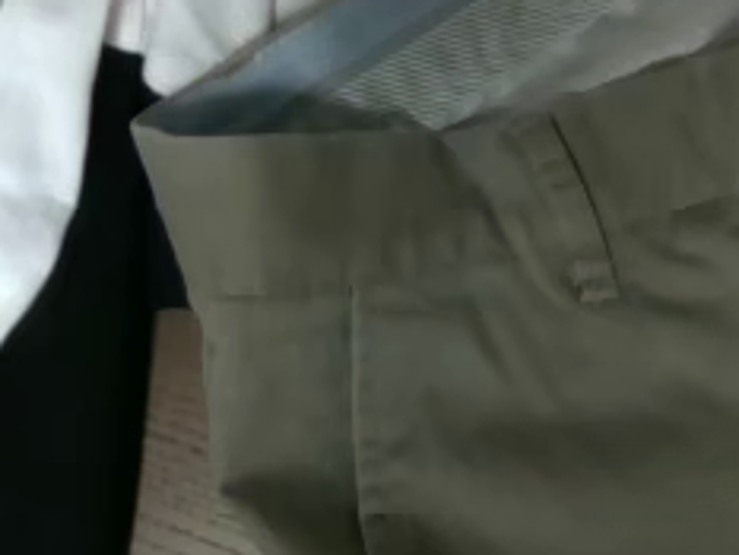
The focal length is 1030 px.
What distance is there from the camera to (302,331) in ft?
0.880

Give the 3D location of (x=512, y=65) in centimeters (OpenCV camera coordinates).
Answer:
(3.7, -5.6, 26.5)

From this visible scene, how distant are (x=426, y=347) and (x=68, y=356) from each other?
0.092 m

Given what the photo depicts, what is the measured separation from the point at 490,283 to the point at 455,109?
46 mm

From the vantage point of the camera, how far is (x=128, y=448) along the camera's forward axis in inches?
10.91

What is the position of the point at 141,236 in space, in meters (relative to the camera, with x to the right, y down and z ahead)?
(-0.059, -0.011, 0.269)

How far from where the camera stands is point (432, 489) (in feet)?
0.882

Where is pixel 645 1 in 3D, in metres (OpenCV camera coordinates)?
(0.073, -0.073, 0.264)

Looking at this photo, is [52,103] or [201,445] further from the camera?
[201,445]

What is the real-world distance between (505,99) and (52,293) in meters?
0.127

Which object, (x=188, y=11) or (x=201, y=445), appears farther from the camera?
(x=201, y=445)

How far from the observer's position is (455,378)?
270 millimetres

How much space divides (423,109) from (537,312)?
0.199 feet

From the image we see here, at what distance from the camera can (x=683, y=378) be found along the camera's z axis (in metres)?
0.270

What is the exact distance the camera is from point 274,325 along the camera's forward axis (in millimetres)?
267

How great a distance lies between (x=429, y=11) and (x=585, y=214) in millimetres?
66

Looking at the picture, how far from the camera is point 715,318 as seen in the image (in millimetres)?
269

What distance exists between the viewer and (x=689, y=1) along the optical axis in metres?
0.265

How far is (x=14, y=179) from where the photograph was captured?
255mm

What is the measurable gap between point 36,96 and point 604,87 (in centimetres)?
14.5
